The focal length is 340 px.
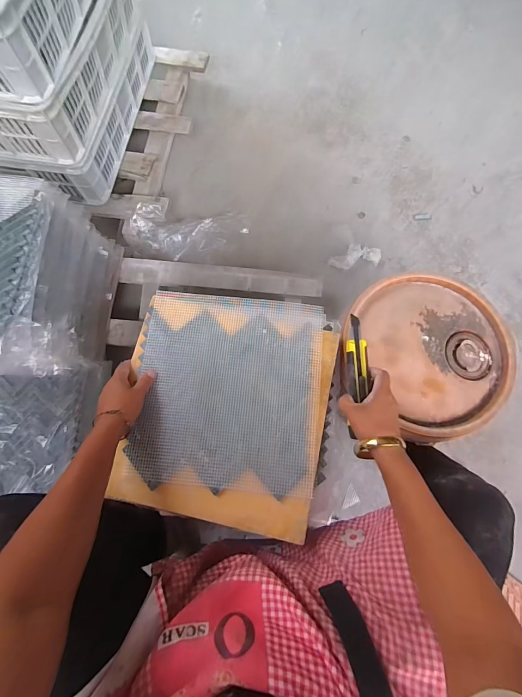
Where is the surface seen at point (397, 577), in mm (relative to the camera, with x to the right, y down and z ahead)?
(163, 273, 404)

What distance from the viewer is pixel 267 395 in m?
0.540

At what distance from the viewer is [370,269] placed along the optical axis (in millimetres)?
988

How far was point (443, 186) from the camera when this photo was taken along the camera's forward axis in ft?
3.486

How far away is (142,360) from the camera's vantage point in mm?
571

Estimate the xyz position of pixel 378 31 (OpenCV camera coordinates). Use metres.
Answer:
(0.420, -1.133, 1.212)

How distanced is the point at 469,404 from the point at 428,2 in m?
1.553

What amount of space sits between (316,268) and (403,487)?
0.726 meters

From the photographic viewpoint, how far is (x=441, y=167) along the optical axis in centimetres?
107.7

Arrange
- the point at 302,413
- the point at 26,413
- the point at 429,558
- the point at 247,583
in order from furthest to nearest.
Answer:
the point at 26,413 → the point at 302,413 → the point at 247,583 → the point at 429,558

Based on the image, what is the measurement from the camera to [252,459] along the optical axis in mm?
513

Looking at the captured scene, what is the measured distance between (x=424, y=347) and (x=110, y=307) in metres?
0.761

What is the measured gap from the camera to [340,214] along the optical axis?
107.2 centimetres

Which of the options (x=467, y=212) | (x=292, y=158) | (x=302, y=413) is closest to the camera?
(x=302, y=413)

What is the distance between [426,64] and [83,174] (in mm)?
1208

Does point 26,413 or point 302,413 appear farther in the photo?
point 26,413

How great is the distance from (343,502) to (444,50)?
152.7 centimetres

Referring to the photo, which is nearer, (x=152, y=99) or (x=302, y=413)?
(x=302, y=413)

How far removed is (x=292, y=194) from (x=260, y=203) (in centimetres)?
10.9

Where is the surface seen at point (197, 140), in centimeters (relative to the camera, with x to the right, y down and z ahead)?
(-21.3, -69.5, 113.4)

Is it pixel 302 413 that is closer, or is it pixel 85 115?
pixel 302 413

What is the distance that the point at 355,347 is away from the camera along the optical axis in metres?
0.491

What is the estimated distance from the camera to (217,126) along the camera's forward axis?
1.157m
